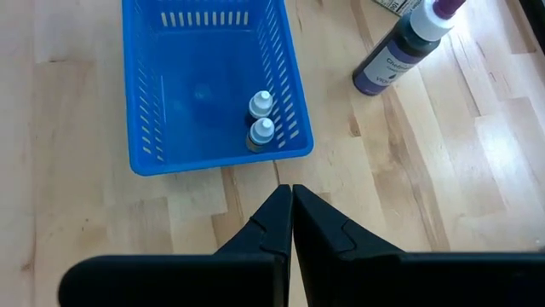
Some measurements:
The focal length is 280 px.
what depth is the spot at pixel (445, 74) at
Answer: 0.296 m.
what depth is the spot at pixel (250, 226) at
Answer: 0.071 m.
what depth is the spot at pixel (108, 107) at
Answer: 0.220 m.
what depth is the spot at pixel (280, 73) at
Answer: 0.215 m.
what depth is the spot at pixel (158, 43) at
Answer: 0.238 m.
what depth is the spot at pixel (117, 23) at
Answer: 0.240 m.
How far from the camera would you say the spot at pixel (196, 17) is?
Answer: 0.238 m.
